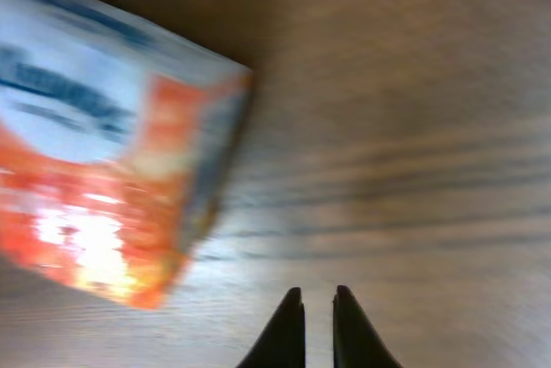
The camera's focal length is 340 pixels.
How far laterally do the gripper fingers have to travel to be aligned with the snack packet? A rough figure will do. Use a full sentence.

Compared with the fingertips, the snack packet sits off to the side by 0.05 m to the left.

How far must you still advance to be level with the snack packet? A rough figure will do. Use a full sentence.

Measured along the approach axis, the fingertips are short of the snack packet by 0.01 m.

